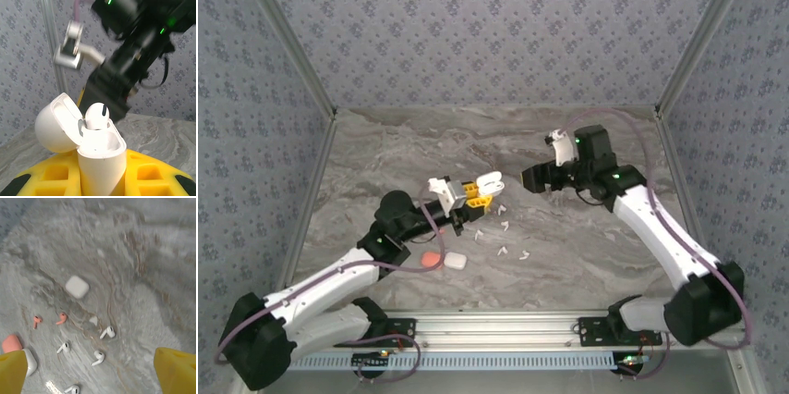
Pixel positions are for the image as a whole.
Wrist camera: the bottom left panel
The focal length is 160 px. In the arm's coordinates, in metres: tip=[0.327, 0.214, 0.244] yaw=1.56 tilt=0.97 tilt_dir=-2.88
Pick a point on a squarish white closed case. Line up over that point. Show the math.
Squarish white closed case: at (77, 286)
Going straight down, the gripper lands at: (137, 370)
Gap right in the image ~ -0.108 m
Gap up in the image ~ 0.183 m
Image right, in the arm's axes = (cos(yaw), sin(yaw)) = (cos(1.56), sin(1.56)) = (0.011, 1.000)
Image up, in the arm's axes = (-sin(yaw), cos(yaw)) = (-1.000, 0.011)
Move = gap right * image right + gap up * image up = -0.108 * (0.011, 1.000) + 0.183 * (-1.000, 0.011) = (-0.184, -0.106) m
Goal = tip + move = (0.327, 0.214) + (-0.184, -0.106) = (0.143, 0.108) m
Distance to move = sqrt((-0.184)**2 + (-0.106)**2) = 0.212 m
Lined up before moving (within 0.02 m)? 0.212 >= 0.02, so no
